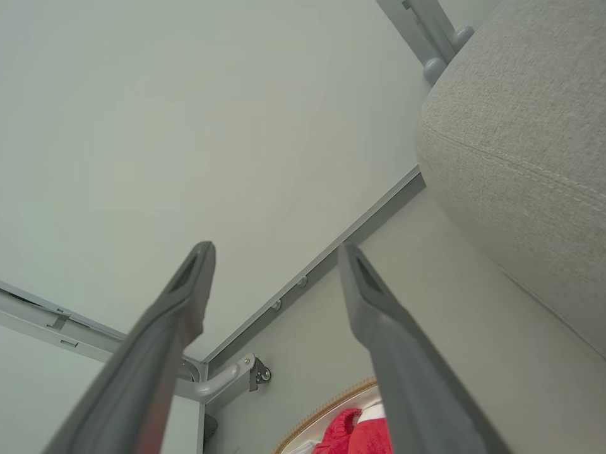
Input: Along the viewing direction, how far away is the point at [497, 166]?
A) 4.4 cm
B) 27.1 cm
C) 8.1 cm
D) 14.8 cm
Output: B
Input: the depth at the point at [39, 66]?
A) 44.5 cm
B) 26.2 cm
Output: A
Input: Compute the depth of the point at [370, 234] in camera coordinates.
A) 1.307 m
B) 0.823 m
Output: B
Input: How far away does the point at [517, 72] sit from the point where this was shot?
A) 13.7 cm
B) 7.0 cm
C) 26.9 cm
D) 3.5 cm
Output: C
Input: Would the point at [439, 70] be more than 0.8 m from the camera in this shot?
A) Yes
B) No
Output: B
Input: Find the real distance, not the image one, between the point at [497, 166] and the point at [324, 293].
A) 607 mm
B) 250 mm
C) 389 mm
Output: A
